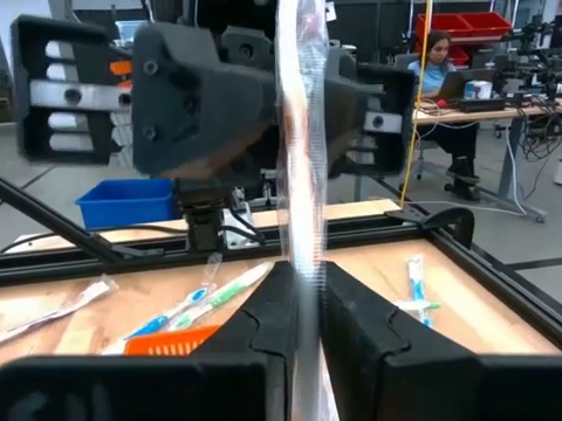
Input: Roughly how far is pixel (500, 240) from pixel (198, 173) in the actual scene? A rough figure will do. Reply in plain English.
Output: Pixel (500, 240) and pixel (198, 173) sit about 9 feet from each other.
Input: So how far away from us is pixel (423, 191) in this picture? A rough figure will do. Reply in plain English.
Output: Pixel (423, 191) sits 10 feet from the camera.
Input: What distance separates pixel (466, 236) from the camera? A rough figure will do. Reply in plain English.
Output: The camera is separated from pixel (466, 236) by 2 feet.
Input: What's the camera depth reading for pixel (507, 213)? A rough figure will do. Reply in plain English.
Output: The z-distance from the camera to pixel (507, 213) is 9 feet.
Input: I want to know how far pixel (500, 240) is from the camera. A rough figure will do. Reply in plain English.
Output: The estimated depth of pixel (500, 240) from the camera is 8 feet.
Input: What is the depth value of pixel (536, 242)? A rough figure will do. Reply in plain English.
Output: Seen from the camera, pixel (536, 242) lies at a depth of 8 feet.
